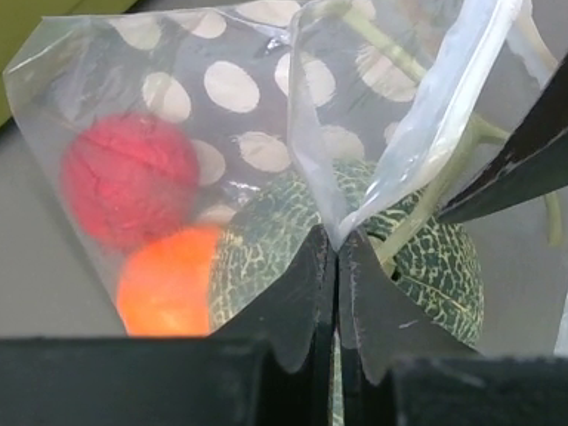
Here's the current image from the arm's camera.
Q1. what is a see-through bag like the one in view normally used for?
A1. it's normally used for holding or carrying things.

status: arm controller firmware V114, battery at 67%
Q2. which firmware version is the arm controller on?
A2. the arm controller is on firmware V114.

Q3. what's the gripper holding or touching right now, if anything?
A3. the edge of a clear plastic bag

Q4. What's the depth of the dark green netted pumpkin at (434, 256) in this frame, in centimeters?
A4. ~20.6 cm.

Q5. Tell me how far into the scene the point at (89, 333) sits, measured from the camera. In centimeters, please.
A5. ~37.1 cm.

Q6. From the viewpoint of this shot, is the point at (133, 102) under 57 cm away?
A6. Yes.

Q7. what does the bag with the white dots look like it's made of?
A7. it looks like clear, thin plastic.

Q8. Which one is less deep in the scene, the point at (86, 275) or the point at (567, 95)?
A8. The point at (567, 95).

